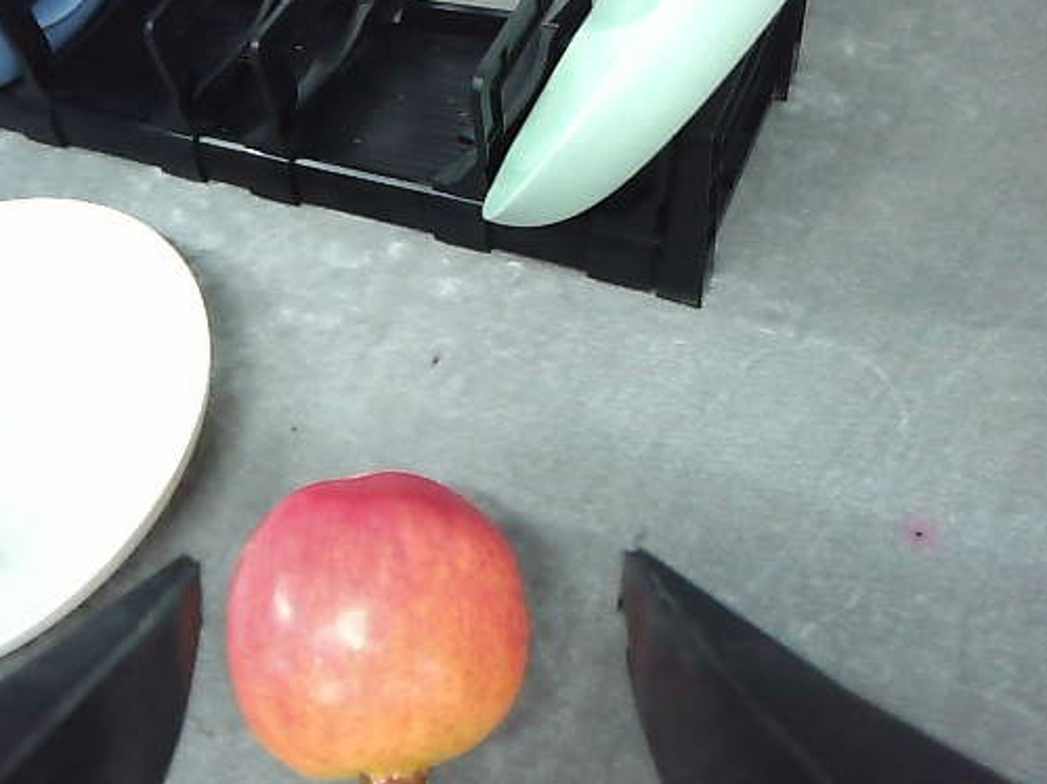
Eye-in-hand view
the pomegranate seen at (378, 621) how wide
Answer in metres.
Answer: roughly 0.077 m
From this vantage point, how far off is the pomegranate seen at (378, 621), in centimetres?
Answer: roughly 21.5 cm
